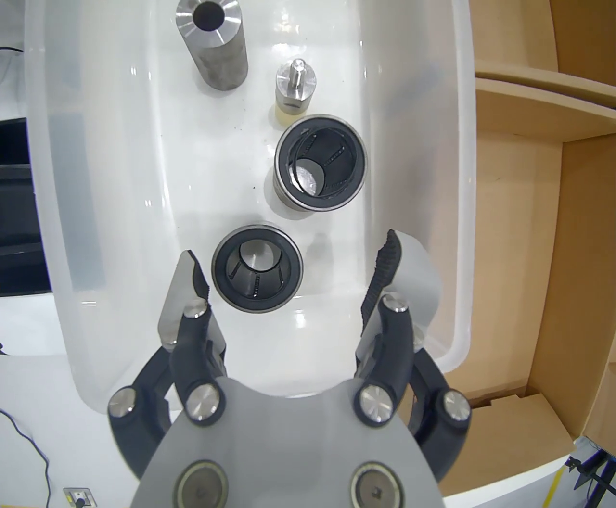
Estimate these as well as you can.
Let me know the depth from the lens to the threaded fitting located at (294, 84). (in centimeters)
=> The camera is 13.5 centimeters from the threaded fitting located at (294, 84).
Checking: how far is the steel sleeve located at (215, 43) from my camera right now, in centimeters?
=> It's about 12.7 centimeters away.
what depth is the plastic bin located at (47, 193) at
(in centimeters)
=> I'd say 8.9 centimeters.
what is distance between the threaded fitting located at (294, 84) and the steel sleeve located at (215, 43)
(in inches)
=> Roughly 2.0 inches in a straight line.
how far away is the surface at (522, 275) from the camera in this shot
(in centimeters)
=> The depth is 23.2 centimeters.
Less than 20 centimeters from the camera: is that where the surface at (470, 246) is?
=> yes
